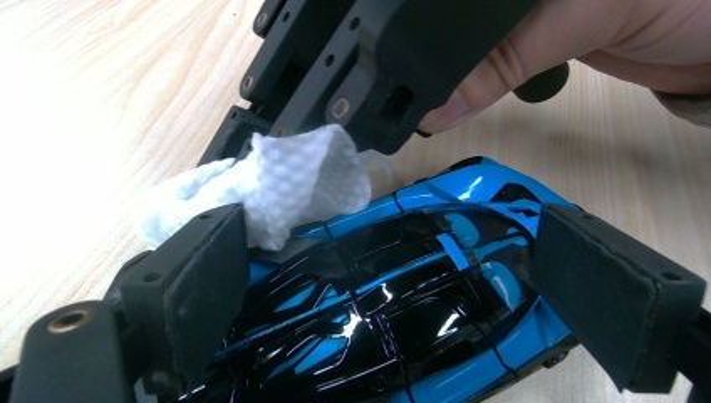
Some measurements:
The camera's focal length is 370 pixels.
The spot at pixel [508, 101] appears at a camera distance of 189mm.
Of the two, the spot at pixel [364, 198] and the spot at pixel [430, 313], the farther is the spot at pixel [364, 198].
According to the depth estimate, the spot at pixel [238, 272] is 83mm from the camera.
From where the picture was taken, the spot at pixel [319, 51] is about 114mm away.
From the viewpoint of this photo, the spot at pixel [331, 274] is 93mm away.
